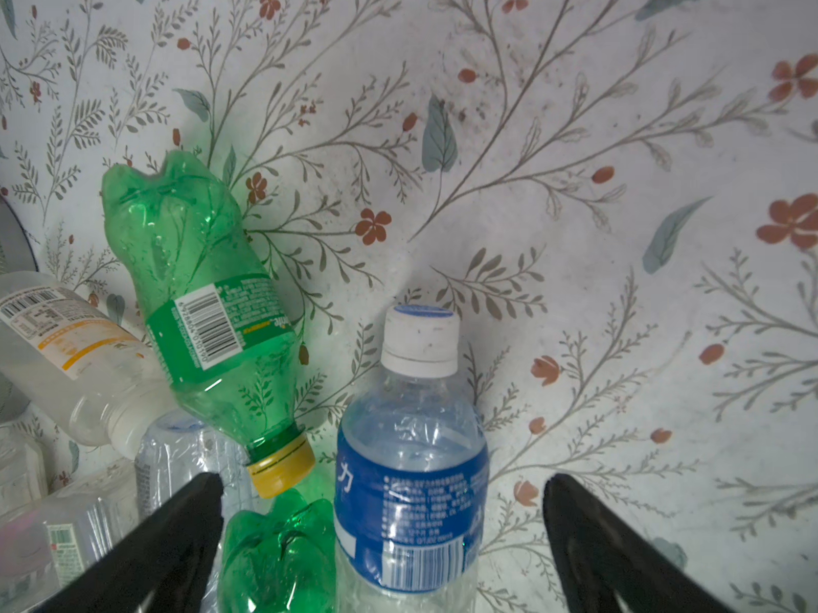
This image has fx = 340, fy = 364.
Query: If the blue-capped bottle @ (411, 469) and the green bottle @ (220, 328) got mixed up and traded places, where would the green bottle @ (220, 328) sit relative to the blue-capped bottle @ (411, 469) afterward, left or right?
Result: Right.
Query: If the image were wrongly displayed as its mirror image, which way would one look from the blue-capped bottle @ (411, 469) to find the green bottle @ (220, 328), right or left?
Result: Right.
